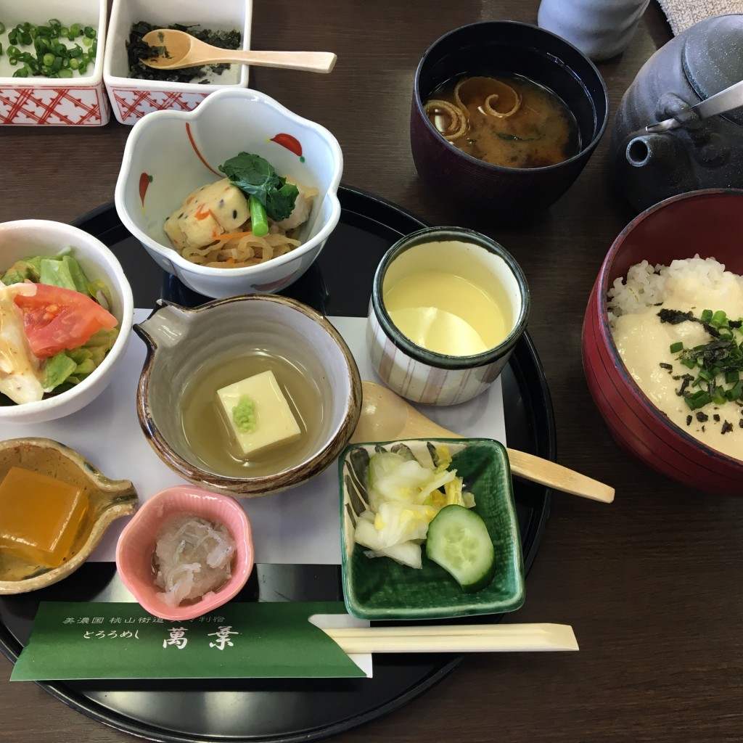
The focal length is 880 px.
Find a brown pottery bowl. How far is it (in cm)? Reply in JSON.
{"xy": [239, 359], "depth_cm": 44.5}
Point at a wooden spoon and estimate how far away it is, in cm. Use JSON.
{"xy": [418, 426], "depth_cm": 43.4}
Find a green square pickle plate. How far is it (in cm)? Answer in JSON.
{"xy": [433, 580], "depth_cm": 40.0}
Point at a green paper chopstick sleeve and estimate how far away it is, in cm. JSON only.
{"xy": [180, 643], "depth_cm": 38.2}
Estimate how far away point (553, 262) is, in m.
0.51
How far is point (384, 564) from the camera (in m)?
0.40
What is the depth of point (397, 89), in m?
0.55
